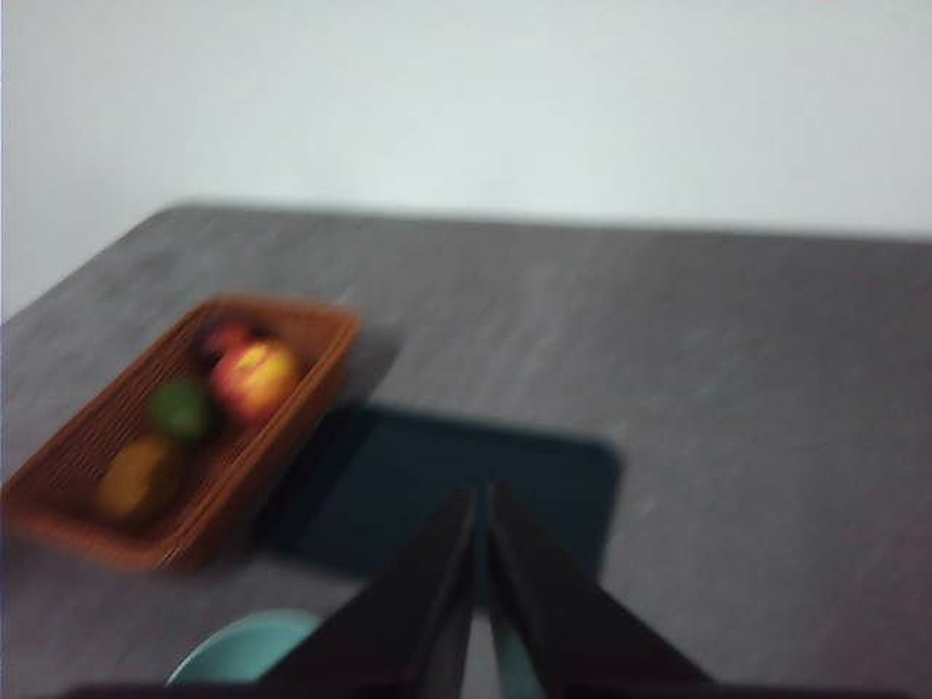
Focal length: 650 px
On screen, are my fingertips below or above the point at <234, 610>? Above.
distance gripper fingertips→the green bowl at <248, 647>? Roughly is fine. 35 centimetres.
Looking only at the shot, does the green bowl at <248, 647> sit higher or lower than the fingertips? Lower.
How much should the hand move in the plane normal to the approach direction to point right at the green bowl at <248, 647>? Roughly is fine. 14 centimetres left / 24 centimetres down.
